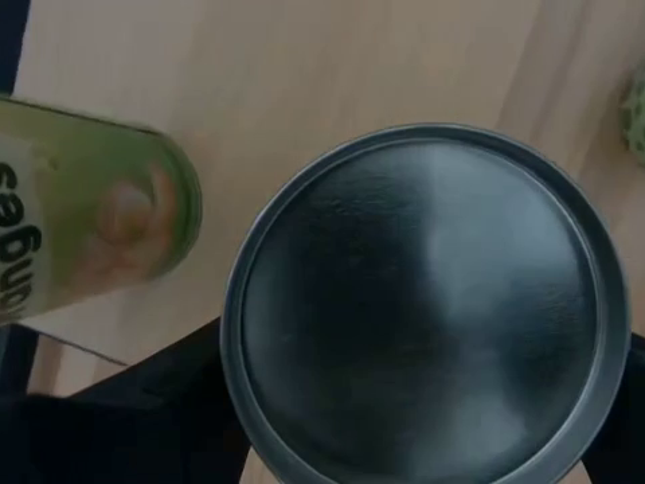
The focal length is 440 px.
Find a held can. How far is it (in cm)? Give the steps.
Location: (425, 303)
Opposite edges: (225, 304), (626, 304)
Apparent size = 626 - 225 = 401 px
True size: about 6.2 cm
Depth = focal length * true size / apparent size = 440 * 6.2 / 401 = 6.8 cm
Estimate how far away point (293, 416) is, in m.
0.07
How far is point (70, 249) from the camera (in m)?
0.11
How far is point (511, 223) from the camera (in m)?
0.07
